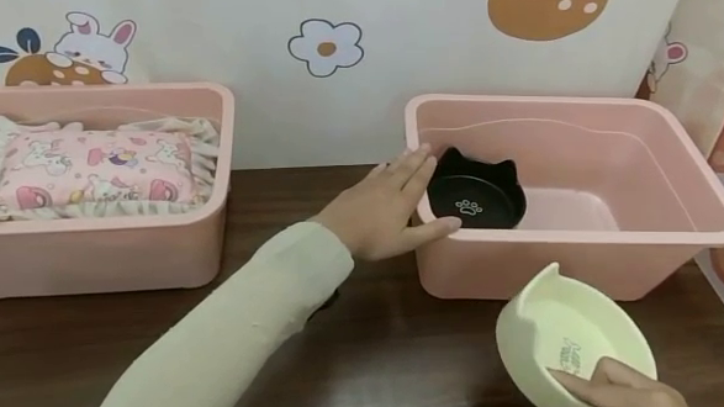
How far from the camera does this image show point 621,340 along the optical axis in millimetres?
517

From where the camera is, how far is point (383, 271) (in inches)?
27.46

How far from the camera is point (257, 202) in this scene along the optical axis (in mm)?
860

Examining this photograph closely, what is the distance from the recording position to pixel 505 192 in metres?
0.720

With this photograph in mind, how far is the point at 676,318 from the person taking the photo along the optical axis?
0.713 meters

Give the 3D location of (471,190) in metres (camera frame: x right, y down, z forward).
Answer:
(0.141, -0.020, 0.750)

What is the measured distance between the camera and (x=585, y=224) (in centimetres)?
78.1

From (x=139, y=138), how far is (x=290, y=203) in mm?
300

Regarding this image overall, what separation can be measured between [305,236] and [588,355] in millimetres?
273

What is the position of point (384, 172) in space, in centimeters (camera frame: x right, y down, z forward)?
(2.3, -3.6, 58.2)

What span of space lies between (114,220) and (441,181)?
0.404 metres

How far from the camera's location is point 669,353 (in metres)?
0.668

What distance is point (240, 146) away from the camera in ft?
2.457

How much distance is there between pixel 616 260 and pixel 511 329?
0.656ft

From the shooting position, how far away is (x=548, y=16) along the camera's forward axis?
2.075 ft

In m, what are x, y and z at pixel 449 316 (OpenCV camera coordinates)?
(0.097, 0.136, 0.672)
